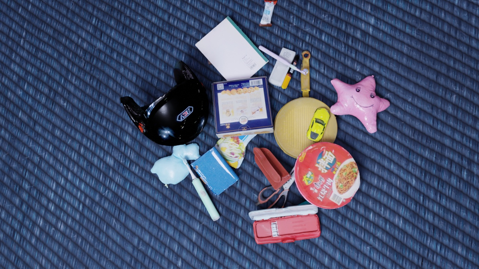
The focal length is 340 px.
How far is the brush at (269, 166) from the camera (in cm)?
104.7
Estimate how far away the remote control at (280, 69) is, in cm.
112.9
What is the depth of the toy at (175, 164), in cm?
112.2
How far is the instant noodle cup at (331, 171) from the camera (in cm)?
100.0
